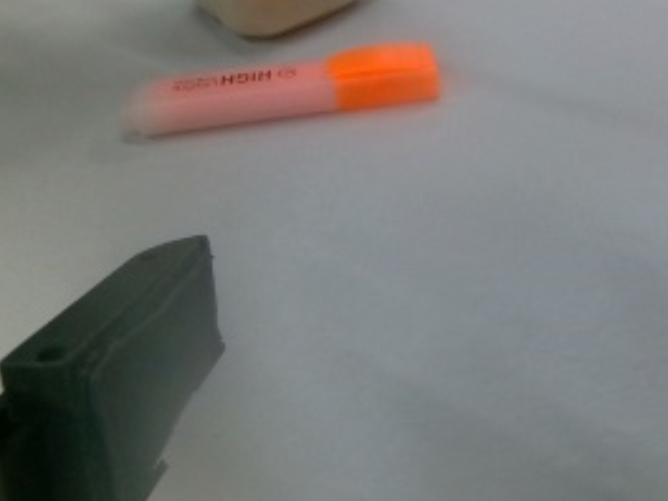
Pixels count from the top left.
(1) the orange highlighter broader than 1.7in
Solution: no
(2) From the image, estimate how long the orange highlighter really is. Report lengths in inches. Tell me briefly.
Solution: around 4.5in
